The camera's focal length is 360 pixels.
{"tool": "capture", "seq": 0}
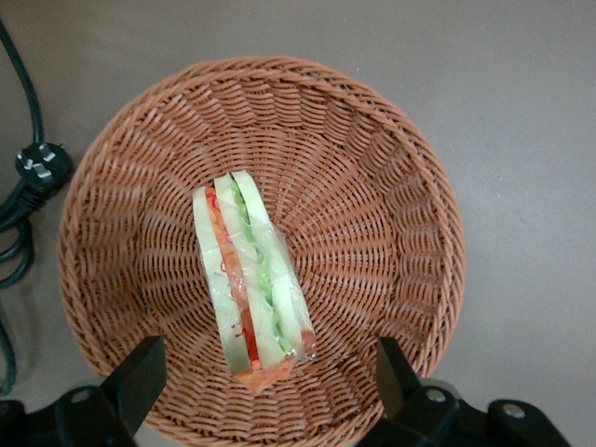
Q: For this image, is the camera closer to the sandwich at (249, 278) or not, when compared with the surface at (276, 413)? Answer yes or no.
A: Yes
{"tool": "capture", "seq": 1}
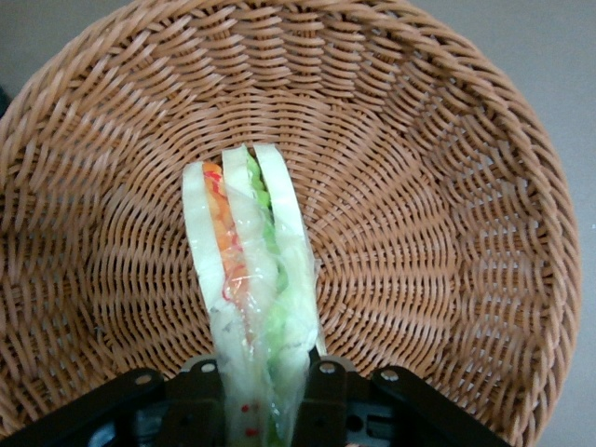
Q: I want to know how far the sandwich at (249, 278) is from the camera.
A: About 0.139 m
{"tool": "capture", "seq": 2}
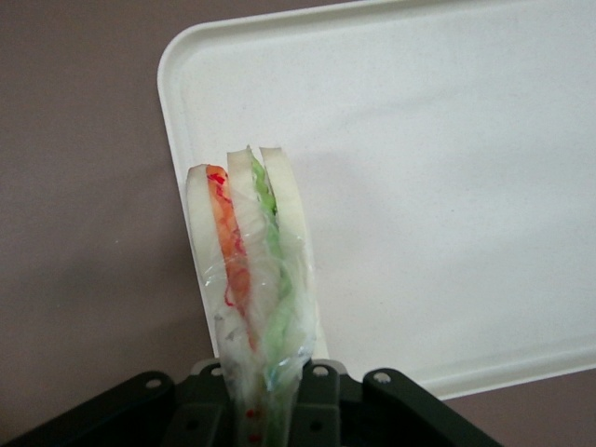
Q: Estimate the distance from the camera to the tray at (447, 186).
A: About 0.247 m
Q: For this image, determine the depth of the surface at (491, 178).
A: About 0.249 m
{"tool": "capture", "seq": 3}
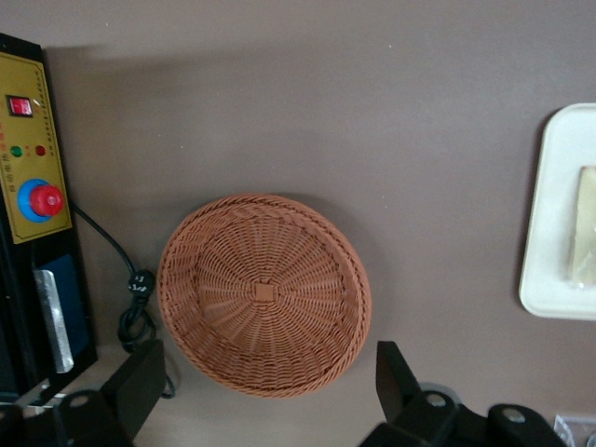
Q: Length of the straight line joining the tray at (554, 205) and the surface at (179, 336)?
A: About 0.528 m
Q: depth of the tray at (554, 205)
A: About 0.445 m
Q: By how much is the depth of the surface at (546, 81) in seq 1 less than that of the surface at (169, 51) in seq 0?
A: 0.073 m
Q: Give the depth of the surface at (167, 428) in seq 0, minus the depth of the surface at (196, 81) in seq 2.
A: 0.041 m
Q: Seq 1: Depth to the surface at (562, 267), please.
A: About 0.167 m
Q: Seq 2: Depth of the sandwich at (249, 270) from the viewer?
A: About 0.129 m
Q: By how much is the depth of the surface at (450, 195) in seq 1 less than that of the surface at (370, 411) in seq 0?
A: 0.055 m
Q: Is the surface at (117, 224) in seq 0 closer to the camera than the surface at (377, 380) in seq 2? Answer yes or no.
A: No
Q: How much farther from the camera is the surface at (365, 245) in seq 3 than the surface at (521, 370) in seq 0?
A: 0.181 m
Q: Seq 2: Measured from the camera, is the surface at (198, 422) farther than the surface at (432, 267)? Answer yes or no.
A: No
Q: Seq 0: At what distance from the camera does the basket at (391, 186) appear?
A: About 0.281 m
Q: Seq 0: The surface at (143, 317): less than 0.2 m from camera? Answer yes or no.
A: No
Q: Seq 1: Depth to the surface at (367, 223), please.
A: About 0.208 m
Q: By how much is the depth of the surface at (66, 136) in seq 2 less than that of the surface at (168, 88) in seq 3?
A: 0.262 m
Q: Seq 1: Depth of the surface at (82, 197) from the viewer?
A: About 0.199 m
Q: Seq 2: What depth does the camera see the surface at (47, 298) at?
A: About 0.235 m
